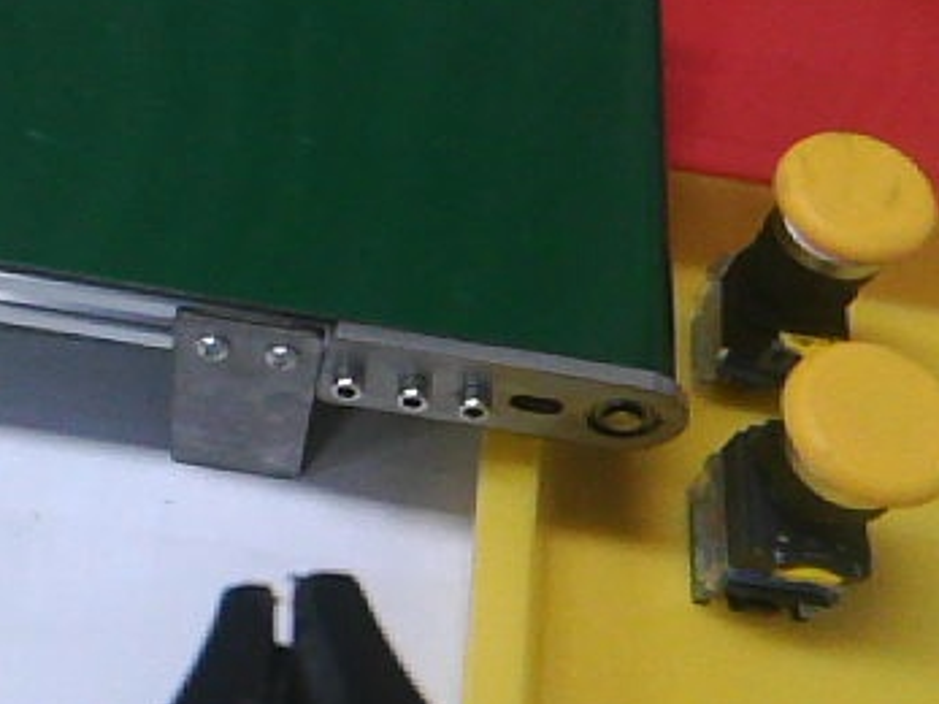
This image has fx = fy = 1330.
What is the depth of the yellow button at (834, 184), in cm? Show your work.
Actual size ≈ 3.6 cm
Opposite edges: (786, 152), (921, 242)
Size in pixels = √((921 − 786)² + (242 − 152)²) = 162 px
Depth = focal length × actual size / size in pixels = 1330 × 3.6 / 162 = 29.6 cm
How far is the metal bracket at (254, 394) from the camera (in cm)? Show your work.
Actual size ≈ 3.3 cm
Opposite edges: (174, 382), (313, 404)
Size in pixels = √((313 − 174)² + (404 − 382)²) = 141 px
Depth = focal length × actual size / size in pixels = 1330 × 3.3 / 141 = 31.1 cm
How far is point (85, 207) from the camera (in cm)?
29.7
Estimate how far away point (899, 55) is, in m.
0.45
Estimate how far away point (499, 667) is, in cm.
29.5
